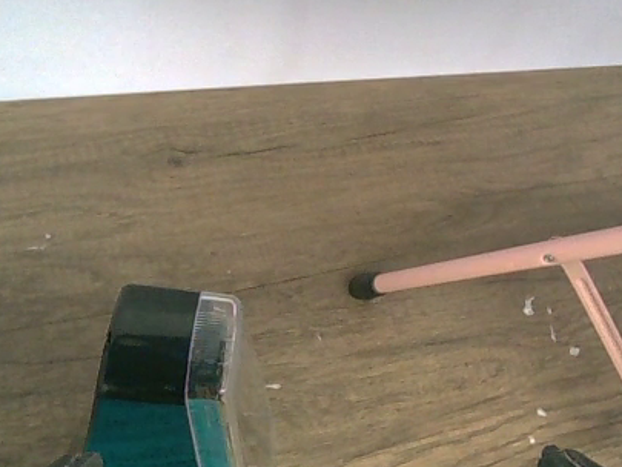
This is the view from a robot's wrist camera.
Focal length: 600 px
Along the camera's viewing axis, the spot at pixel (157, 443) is 17.6cm out.
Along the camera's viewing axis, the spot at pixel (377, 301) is 43.8cm out.
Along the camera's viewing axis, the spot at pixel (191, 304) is 18.0cm out.
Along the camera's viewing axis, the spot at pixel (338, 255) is 46.2cm out.
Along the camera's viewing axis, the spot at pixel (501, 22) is 61.6cm out.
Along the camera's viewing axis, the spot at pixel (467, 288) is 45.9cm out.
